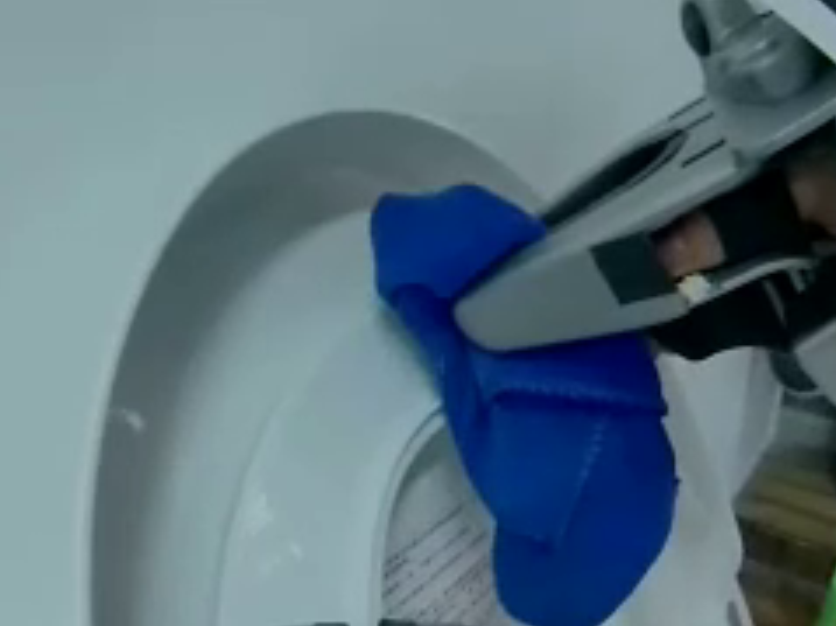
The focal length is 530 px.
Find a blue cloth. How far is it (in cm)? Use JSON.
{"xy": [561, 431], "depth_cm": 17.3}
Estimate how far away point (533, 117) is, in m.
0.39
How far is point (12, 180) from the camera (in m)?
0.20
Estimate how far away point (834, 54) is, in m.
0.07
